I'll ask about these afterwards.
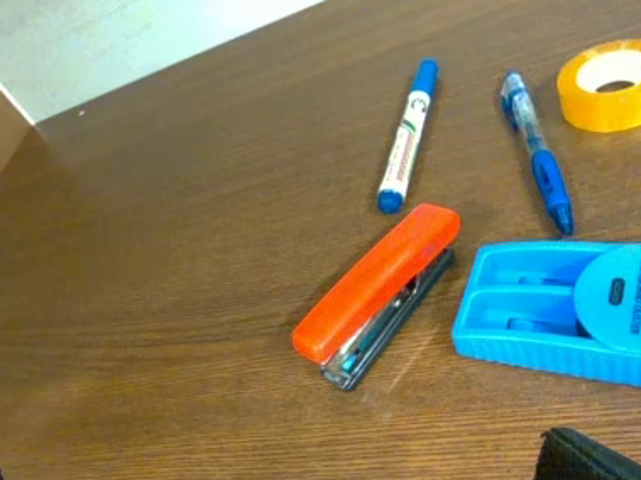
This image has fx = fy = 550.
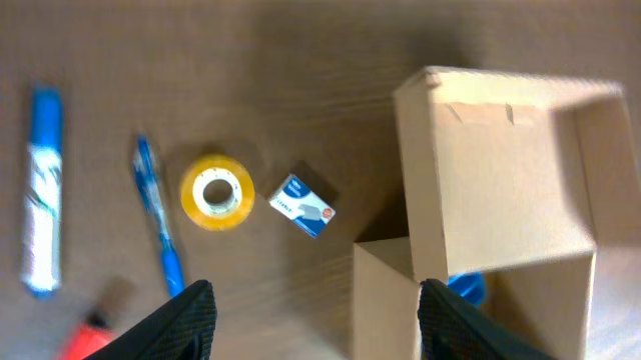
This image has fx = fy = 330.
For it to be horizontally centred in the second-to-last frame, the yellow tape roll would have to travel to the left.
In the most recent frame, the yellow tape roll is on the left.
